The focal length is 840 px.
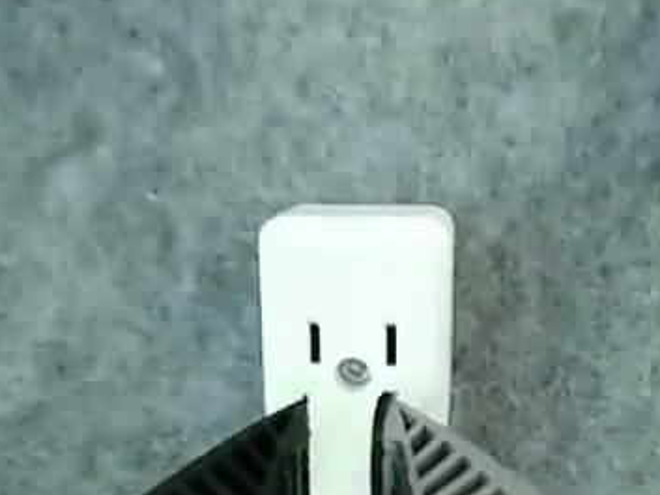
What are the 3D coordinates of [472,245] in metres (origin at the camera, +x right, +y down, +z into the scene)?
(0.024, 0.000, 0.144)

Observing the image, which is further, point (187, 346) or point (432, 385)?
point (187, 346)

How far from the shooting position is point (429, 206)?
14.3cm

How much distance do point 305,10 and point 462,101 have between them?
3.0cm

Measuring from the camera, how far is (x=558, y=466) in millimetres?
147

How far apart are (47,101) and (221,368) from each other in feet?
0.18

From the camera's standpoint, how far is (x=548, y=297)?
5.63 inches

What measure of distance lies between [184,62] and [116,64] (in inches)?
0.47

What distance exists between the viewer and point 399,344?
0.422ft

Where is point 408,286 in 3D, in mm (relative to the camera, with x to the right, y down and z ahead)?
(12, 6, 127)

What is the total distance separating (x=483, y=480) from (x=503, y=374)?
0.04 m

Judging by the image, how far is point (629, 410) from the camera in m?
0.14

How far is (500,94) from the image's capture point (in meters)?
0.14

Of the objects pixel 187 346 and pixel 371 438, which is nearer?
pixel 371 438

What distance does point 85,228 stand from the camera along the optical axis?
15.5cm

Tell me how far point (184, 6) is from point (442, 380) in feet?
0.25

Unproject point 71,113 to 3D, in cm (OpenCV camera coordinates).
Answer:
(-4.5, -2.3, 15.2)

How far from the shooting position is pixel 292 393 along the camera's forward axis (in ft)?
0.43

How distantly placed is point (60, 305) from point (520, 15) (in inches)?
3.77

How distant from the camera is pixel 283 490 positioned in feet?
0.38
